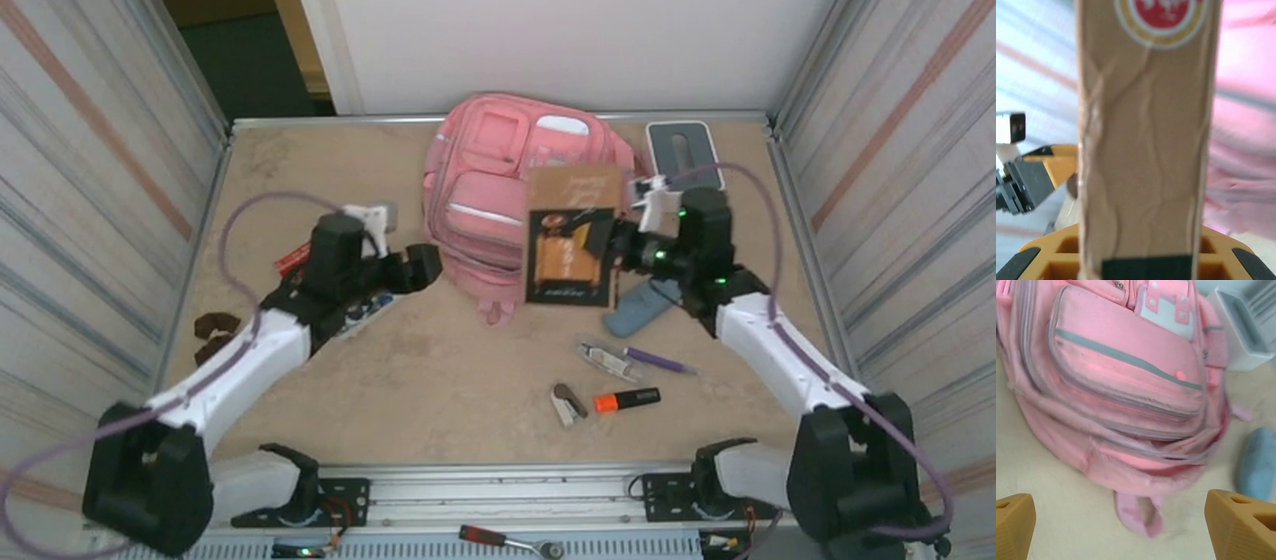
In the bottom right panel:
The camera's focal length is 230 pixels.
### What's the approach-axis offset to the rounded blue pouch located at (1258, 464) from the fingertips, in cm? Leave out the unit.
23

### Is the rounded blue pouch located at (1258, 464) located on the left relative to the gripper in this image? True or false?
False.

